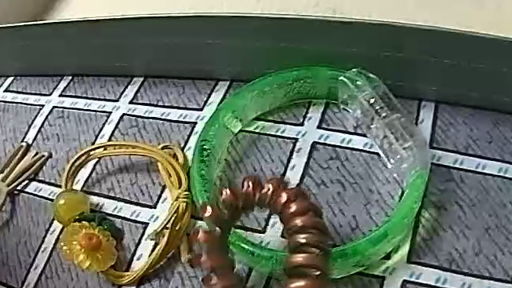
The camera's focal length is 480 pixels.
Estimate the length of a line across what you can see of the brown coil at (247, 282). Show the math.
True size ~ 3.3 cm
Edges: (202, 281), (328, 285)
Apparent size = sqrt((328 - 202)**2 + (285 - 281)**2) = 126 px
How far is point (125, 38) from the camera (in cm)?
17.1
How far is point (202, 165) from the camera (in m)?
0.15
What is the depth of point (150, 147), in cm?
16.2
